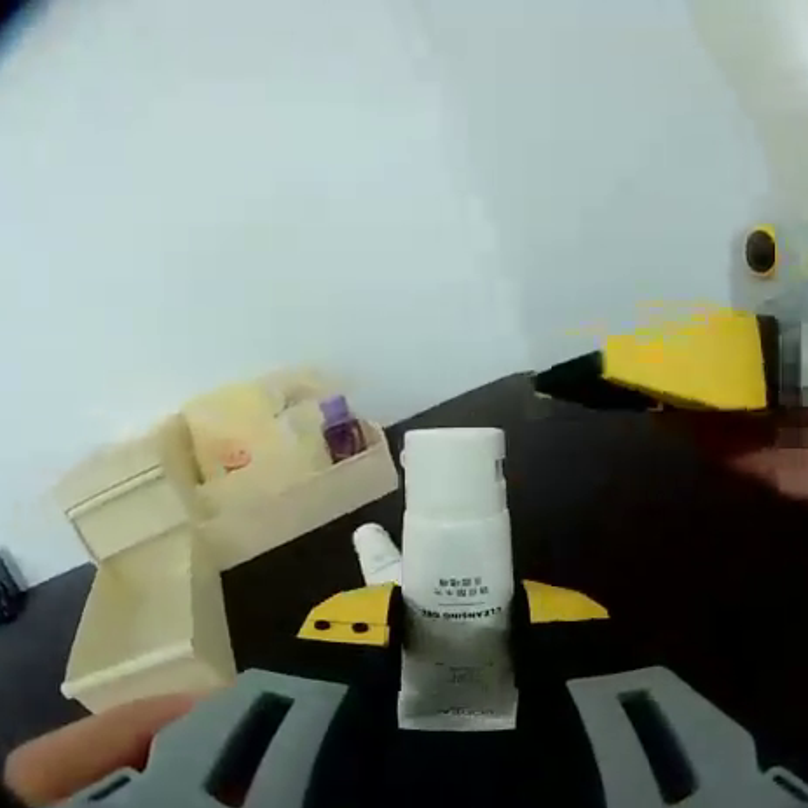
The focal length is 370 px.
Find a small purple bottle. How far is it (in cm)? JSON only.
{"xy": [344, 437], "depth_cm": 36.9}
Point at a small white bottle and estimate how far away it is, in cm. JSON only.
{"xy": [458, 566], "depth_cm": 9.2}
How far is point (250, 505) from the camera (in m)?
0.302
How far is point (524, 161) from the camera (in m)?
0.497
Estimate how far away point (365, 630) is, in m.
0.078
